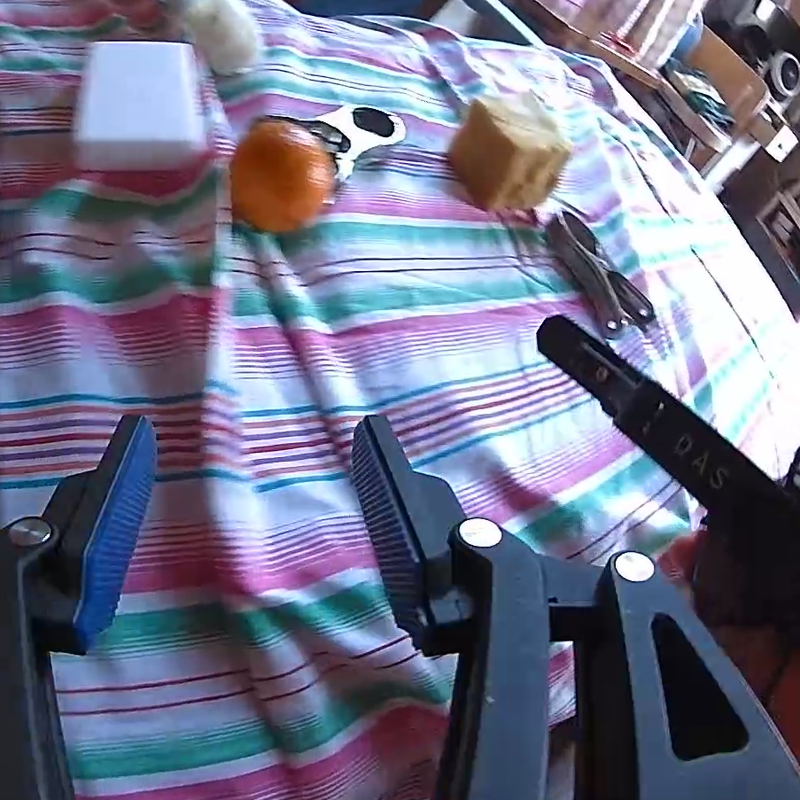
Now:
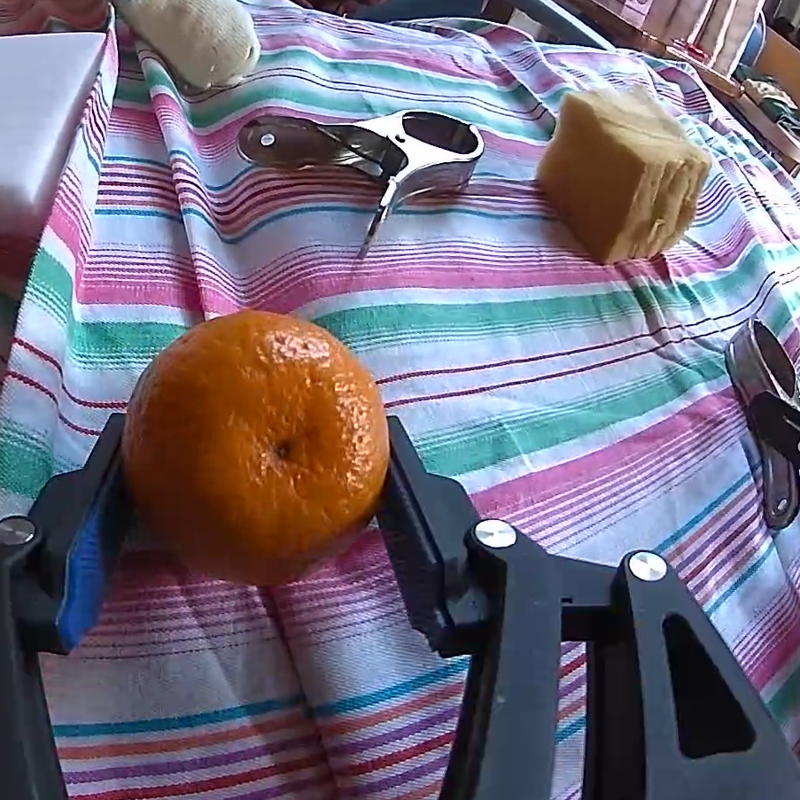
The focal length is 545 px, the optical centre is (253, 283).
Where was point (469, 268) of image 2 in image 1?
[395, 205]
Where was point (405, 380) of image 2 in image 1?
[354, 261]
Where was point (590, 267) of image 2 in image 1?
[476, 211]
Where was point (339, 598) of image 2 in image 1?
[331, 360]
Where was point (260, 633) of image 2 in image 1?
[294, 375]
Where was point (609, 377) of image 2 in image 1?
[482, 276]
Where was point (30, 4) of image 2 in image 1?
out of view
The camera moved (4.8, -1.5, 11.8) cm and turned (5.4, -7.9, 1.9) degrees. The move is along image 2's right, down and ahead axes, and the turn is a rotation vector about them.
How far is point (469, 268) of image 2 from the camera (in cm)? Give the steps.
Match in image 1: (395, 205)
Lens distortion: too large to triangulate
Depth ≈ 18.6 cm
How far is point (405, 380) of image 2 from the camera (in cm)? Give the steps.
Match in image 1: (354, 261)
Lens distortion: small
Corrected for the turn = (354, 261) rotated by (-5.4, 7.9, -1.9) degrees = (434, 308)
Disparity in y = 308 - 380 = -72 px
Pixels from centre = 308 - 283 = 25 px
Depth = (focal length * move down - pixels from centre * move ahead) / disparity = (545 * (-1.5) - 25 * 11.8) / (-72) = (-817.5 - 295) / (-72) = -1112.5 / (-72) = 15.5 cm
